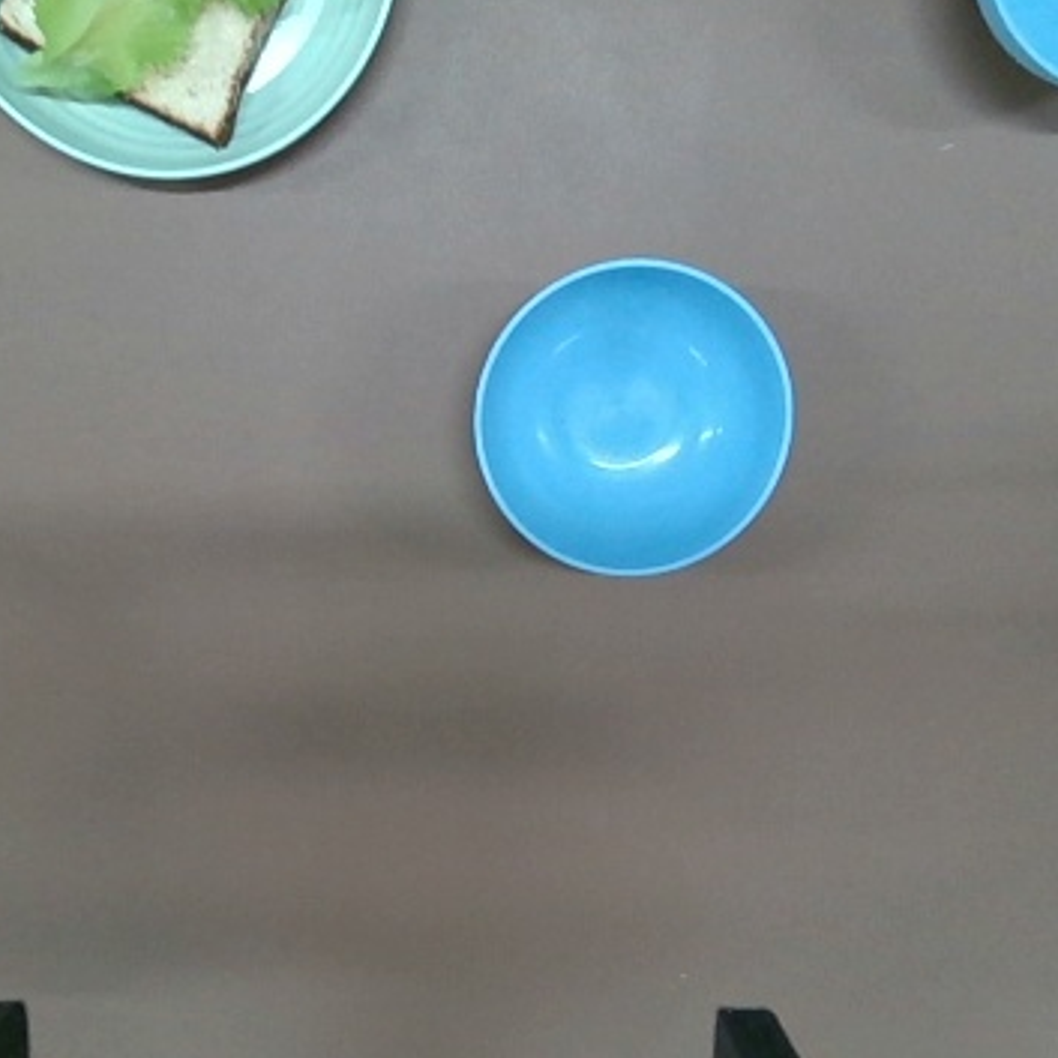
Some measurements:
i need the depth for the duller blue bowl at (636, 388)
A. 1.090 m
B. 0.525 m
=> B
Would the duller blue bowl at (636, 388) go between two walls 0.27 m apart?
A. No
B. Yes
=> B
